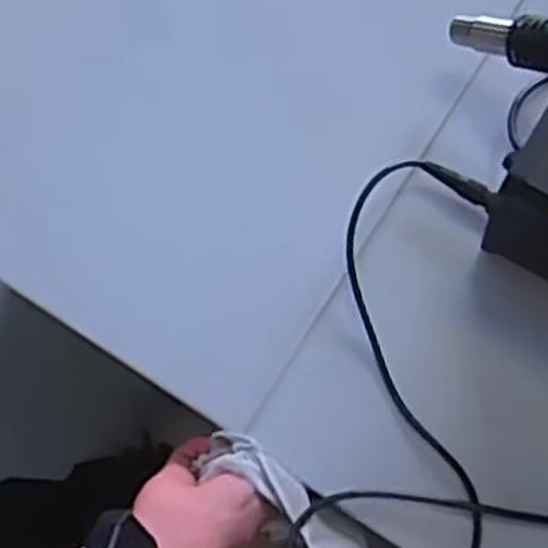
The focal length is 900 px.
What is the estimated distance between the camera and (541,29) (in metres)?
0.567

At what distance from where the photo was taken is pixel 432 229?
642 millimetres

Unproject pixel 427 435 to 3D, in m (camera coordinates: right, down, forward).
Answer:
(0.105, 0.109, 0.610)

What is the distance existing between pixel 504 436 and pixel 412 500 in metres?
0.074

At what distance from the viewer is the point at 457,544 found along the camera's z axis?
0.591m

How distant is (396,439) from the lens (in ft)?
2.013

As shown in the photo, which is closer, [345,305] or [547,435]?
[547,435]

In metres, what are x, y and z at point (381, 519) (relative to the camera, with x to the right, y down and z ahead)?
(0.072, 0.162, 0.602)

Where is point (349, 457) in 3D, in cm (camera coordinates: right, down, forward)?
(5.2, 12.4, 61.4)

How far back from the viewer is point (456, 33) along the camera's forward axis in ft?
2.031

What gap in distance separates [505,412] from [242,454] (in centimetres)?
18.0

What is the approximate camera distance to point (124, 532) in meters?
0.499

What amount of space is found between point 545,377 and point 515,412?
1.25 inches

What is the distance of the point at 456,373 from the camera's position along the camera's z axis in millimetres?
620

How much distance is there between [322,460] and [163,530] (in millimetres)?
118

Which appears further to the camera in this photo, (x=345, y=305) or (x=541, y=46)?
(x=345, y=305)

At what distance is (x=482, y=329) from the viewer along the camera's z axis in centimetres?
62.3

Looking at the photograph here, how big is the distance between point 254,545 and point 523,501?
19.0 cm

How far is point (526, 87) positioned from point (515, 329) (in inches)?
6.99

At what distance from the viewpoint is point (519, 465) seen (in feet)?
1.928
